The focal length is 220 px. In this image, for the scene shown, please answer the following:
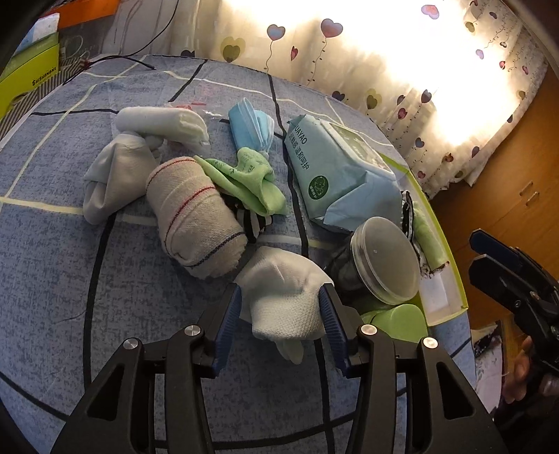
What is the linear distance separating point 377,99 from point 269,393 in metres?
0.786

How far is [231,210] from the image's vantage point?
0.137 meters

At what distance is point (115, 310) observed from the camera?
0.101m

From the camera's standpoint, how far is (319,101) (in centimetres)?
44.3

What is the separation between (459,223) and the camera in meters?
0.763

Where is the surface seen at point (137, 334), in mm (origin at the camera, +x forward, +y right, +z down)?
(101, -86, 61)

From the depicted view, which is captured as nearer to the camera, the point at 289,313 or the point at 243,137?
the point at 289,313

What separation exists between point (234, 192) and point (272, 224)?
0.059 m

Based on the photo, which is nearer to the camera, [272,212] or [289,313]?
[289,313]

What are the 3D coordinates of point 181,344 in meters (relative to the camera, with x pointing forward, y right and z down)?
(0.065, -0.035, 0.040)

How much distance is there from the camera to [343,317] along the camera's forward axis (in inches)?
3.37

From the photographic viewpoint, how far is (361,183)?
0.167 m

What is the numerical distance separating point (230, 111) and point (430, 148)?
92.1 centimetres

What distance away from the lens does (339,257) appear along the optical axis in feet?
0.532

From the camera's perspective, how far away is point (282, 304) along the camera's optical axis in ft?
0.369

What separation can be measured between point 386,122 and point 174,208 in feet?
2.596

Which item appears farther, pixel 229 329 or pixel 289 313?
pixel 289 313

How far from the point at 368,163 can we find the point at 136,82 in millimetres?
370

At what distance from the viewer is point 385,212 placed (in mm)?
186

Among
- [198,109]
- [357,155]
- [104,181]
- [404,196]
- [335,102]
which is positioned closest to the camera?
[104,181]

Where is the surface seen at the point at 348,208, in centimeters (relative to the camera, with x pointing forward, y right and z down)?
(17.3, 5.9, -2.2)

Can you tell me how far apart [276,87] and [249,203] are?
393mm

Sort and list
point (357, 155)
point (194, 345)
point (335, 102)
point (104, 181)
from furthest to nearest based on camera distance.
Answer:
point (335, 102), point (357, 155), point (104, 181), point (194, 345)
